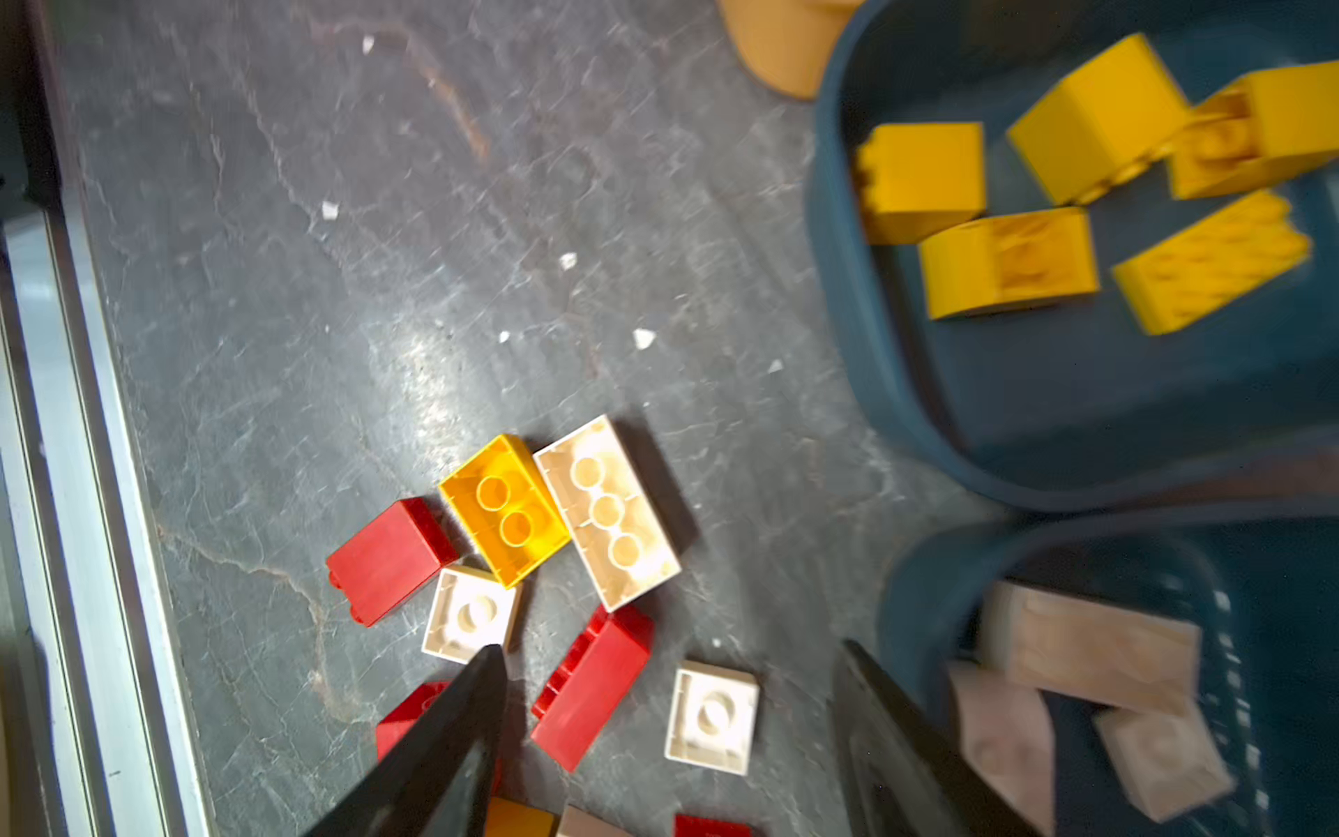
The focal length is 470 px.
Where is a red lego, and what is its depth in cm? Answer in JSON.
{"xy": [583, 692], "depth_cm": 17.0}
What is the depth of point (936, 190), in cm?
17.6
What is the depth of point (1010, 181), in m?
0.206
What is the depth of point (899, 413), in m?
0.140
